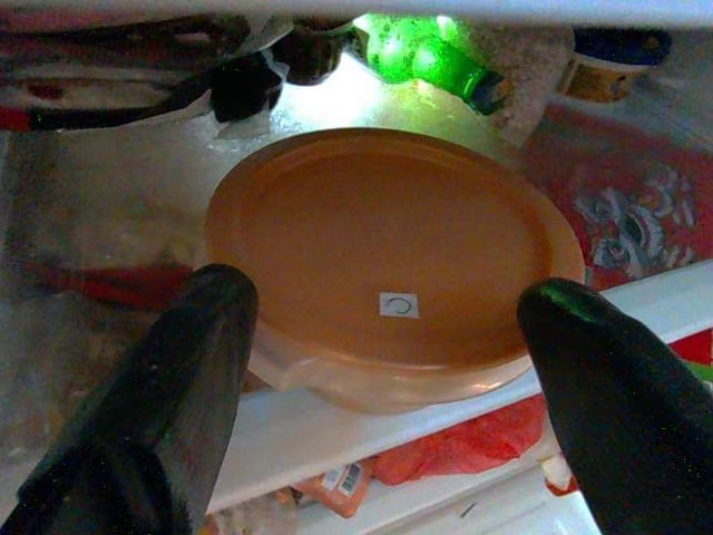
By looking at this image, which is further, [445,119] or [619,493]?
[445,119]

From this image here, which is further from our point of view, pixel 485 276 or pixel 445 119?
pixel 445 119

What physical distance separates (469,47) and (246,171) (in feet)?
0.87

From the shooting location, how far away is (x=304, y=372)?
10.7cm

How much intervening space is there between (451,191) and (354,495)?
0.26m

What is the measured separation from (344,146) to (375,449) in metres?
0.12

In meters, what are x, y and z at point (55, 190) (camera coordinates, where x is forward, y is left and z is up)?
(0.320, 0.219, 0.056)

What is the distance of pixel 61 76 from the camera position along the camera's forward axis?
0.27m

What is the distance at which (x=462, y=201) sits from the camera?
15.6 centimetres

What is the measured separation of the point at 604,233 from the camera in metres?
0.35

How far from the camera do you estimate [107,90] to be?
0.28m

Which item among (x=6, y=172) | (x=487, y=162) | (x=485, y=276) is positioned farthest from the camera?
(x=6, y=172)

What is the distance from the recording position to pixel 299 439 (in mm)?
170

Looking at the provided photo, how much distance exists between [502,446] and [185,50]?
358mm

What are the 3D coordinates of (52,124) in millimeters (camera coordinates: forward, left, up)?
(274, 189, 88)

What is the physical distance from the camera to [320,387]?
0.11m

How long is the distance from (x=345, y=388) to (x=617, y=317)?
0.06 meters

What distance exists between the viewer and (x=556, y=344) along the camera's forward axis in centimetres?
8.6

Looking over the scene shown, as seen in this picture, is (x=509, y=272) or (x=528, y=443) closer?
(x=509, y=272)

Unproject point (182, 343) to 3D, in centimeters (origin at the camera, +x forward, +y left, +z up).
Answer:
(6.8, 2.7, -1.1)

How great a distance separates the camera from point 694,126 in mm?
402

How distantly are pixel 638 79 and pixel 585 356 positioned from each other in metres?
0.45

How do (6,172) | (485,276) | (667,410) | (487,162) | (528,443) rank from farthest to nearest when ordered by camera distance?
1. (528,443)
2. (6,172)
3. (487,162)
4. (485,276)
5. (667,410)
